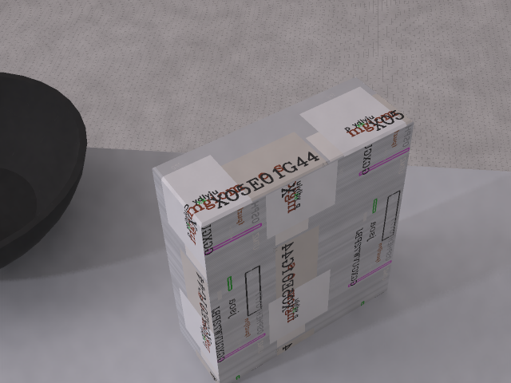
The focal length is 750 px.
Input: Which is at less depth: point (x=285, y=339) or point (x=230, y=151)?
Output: point (x=230, y=151)
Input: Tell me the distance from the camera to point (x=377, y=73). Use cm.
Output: roughly 157.6 cm
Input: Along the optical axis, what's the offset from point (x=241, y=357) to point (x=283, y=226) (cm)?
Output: roughly -3.4 cm
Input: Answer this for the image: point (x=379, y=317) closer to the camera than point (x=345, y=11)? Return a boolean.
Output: true
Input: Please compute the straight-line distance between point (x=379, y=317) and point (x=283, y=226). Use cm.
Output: roughly 8.0 cm
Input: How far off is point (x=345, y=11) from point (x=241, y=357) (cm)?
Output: roughly 157.5 cm
